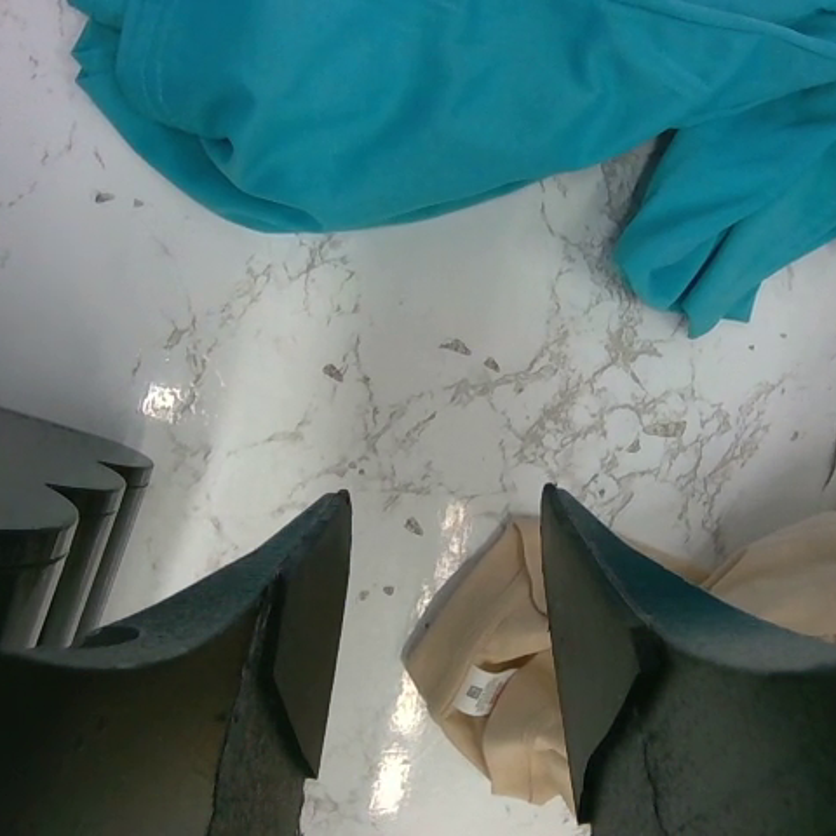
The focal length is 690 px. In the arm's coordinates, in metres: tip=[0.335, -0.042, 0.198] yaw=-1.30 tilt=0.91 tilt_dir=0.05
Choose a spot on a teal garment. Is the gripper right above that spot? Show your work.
Teal garment: pixel (826, 117)
Going straight down, the gripper lands at: (345, 460)
Offset right in the image ≈ 0.227 m
Offset up in the image ≈ 0.165 m
Image right, in the arm's axes = (cos(yaw), sin(yaw)) = (cos(-1.30), sin(-1.30)) = (0.267, -0.964)
Image up, in the arm's axes = (-sin(yaw), cos(yaw)) = (0.964, 0.267)
Move = offset right · image right + offset up · image up = 0.227 · (0.267, -0.964) + 0.165 · (0.964, 0.267) = (0.220, -0.175) m
Target = tip + move = (0.335, -0.042) + (0.220, -0.175) = (0.555, -0.217) m
Length of the move = √(0.220² + (-0.175)²) = 0.281 m
Lined up (within 0.02 m)? 0.281 ≥ 0.02, so no
